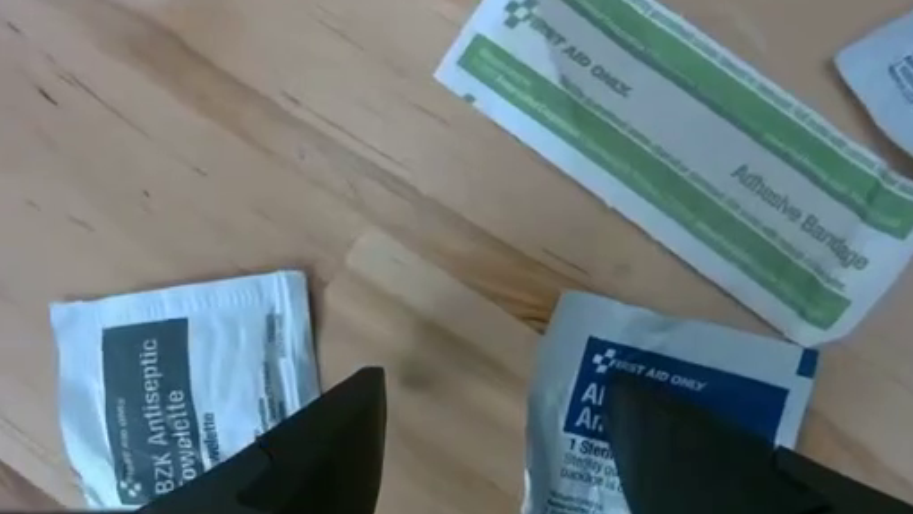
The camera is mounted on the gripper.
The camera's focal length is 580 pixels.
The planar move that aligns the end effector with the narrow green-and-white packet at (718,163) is 0.036 m right and 0.043 m up.
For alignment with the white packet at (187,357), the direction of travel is left.
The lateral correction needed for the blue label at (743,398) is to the right.
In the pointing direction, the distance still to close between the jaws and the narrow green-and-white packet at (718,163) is 0.009 m.
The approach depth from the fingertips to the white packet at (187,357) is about 0.008 m.
